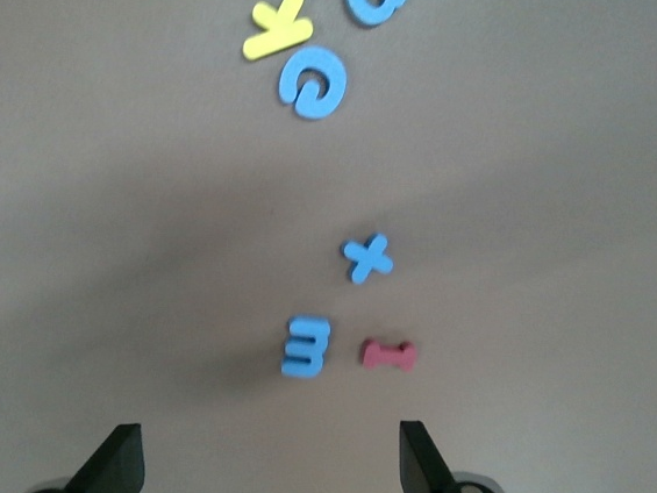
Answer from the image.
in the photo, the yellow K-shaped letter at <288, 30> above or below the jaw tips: above
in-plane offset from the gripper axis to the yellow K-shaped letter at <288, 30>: right 0.006 metres and up 0.163 metres
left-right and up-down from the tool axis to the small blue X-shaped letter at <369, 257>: right 0.049 metres and up 0.056 metres
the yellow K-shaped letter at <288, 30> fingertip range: 0.174 metres
